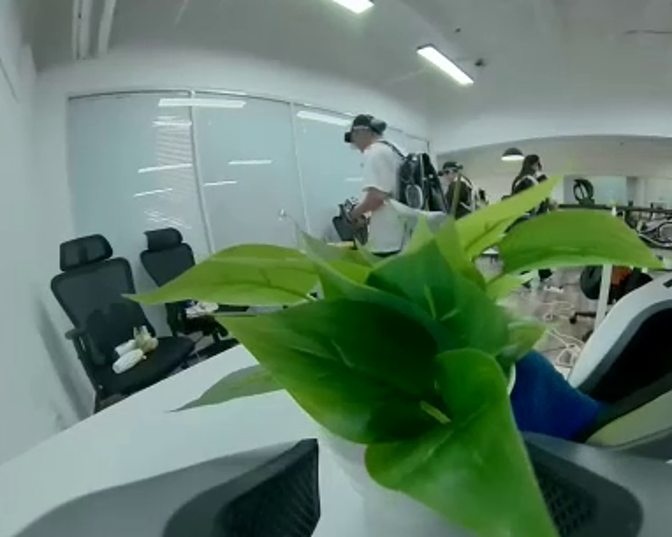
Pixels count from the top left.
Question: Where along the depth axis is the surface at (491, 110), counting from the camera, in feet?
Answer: About 12.8ft.

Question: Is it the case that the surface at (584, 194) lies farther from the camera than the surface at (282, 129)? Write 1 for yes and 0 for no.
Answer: 0

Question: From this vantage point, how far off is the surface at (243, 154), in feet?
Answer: About 8.7ft.

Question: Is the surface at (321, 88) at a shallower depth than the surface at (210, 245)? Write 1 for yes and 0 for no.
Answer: 0

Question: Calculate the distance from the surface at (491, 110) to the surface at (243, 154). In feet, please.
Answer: About 13.4ft.

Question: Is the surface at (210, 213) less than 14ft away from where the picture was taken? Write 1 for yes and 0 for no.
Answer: 1

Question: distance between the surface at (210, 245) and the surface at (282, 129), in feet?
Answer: About 4.8ft.

